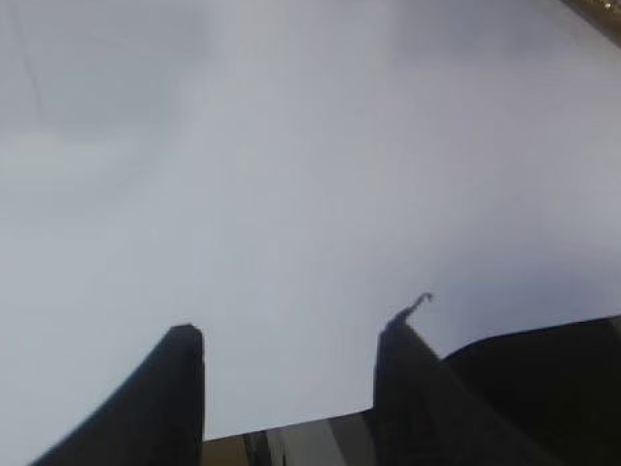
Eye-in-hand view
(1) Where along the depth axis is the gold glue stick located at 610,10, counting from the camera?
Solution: 24.5 centimeters
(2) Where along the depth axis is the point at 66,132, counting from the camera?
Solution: 23.7 centimeters
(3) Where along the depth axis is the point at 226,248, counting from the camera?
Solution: 26.1 centimeters
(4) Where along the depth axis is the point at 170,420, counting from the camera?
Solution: 9.1 centimeters
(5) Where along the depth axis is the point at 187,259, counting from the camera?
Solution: 26.0 centimeters
